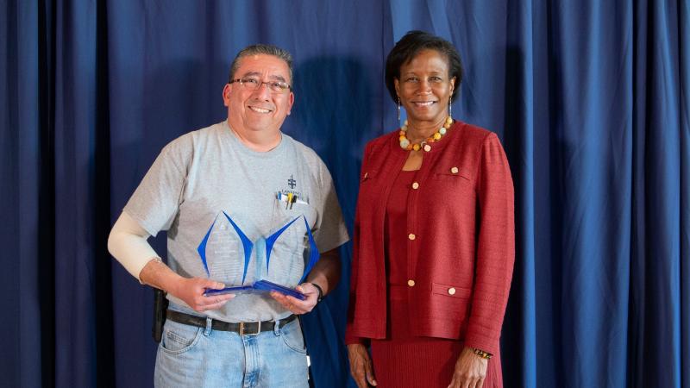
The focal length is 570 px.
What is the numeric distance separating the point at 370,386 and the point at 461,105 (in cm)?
103

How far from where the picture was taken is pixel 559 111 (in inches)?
80.9

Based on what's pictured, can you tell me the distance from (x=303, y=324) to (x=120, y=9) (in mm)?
1359

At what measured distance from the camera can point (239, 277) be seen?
5.33ft

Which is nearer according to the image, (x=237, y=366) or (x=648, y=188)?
(x=237, y=366)

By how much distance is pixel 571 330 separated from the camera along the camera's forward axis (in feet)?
6.60

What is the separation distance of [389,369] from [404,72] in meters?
0.85

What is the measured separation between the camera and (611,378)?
1986 mm

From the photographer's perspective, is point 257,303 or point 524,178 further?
point 524,178

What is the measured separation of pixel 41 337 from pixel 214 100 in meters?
1.11

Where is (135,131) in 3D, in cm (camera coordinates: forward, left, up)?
(213, 78, 23)

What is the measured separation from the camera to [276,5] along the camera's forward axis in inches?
84.3

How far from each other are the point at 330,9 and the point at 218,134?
29.0 inches

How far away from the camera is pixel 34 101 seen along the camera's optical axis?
212cm

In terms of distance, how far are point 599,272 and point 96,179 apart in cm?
186

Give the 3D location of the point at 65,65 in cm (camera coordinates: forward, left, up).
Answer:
(215, 105, 48)

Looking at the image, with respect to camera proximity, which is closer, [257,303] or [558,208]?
[257,303]

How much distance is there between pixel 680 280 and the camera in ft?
6.40

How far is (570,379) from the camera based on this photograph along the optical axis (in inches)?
79.4

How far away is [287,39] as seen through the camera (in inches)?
85.0

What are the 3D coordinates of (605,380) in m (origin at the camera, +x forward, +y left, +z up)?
(2.00, -0.91, -0.65)
